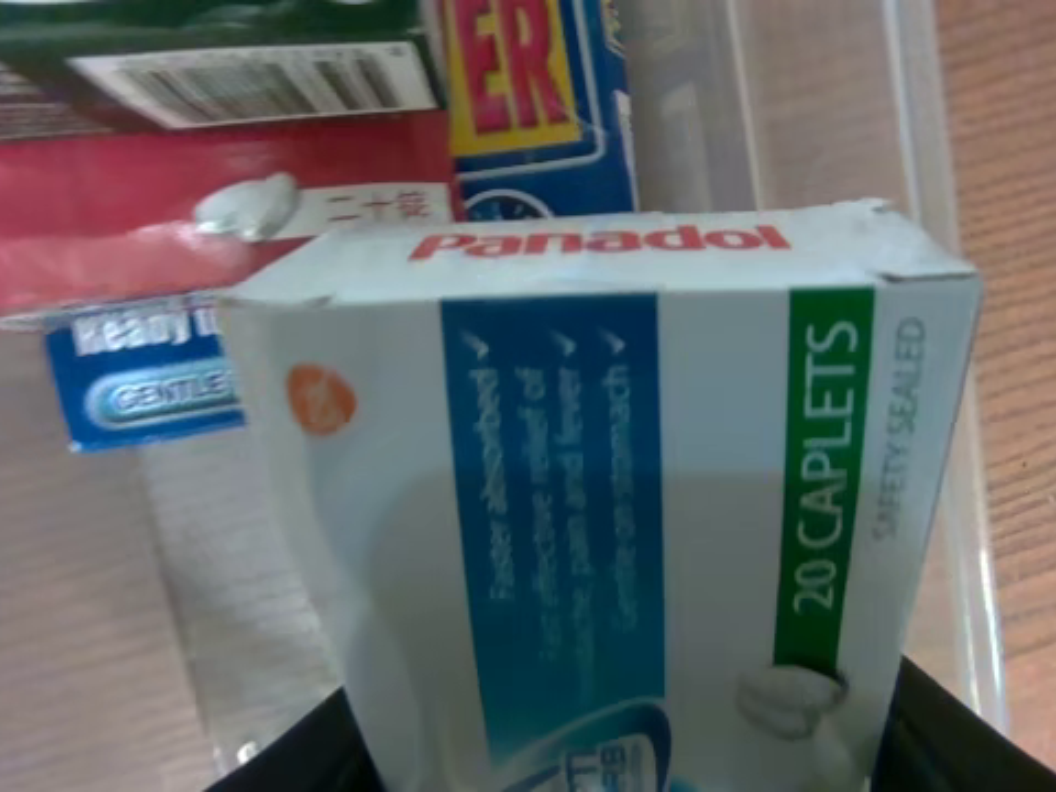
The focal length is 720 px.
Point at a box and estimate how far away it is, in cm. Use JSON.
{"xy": [601, 416], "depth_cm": 4.9}
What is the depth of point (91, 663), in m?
0.151
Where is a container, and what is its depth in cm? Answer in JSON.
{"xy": [122, 663], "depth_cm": 15.2}
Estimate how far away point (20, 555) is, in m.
0.147
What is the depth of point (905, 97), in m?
0.171
